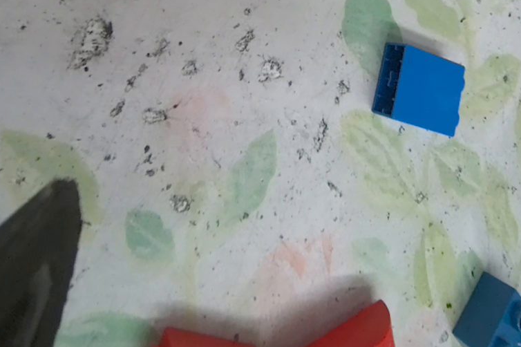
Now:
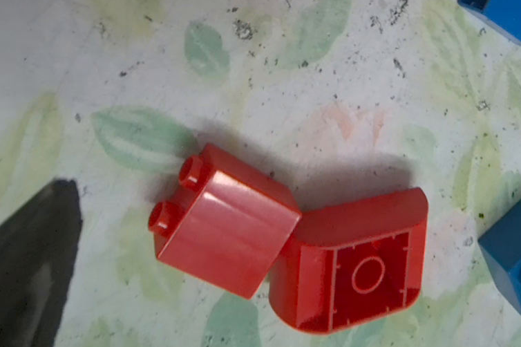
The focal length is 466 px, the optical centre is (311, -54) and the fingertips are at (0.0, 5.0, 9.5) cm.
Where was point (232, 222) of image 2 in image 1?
out of view
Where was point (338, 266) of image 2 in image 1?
out of view
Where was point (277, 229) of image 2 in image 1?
out of view
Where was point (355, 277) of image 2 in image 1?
out of view
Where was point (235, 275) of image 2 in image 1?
out of view
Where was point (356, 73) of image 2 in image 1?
[296, 208]
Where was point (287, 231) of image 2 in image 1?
out of view
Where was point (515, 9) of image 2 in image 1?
[417, 105]
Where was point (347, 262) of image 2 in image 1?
out of view
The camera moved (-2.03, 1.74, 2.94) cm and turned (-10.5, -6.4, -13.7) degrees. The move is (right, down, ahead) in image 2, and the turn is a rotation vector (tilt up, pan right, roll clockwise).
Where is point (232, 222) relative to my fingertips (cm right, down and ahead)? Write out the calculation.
In image 1: out of view, so can't triangulate
Estimated depth ≈ 14.7 cm
Right of the camera ≈ -2.5 cm
Down from the camera ≈ 8.2 cm
Offset = (right, down, depth) − fingertips = (-2.5, 8.2, 14.7) − (0.0, 5.0, 9.5) = (-2.5, 3.2, 5.2) cm
Is that point where the fingertips would close? no
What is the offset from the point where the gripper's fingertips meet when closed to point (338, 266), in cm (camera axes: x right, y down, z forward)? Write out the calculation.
In image 1: out of view, so can't triangulate
Estimated depth ≈ 16.2 cm
Right of the camera ≈ 1.0 cm
Down from the camera ≈ 10.5 cm
Offset = (right, down, depth) − fingertips = (1.0, 10.5, 16.2) − (0.0, 5.0, 9.5) = (1.0, 5.5, 6.7) cm
Is that point where the fingertips would close? no
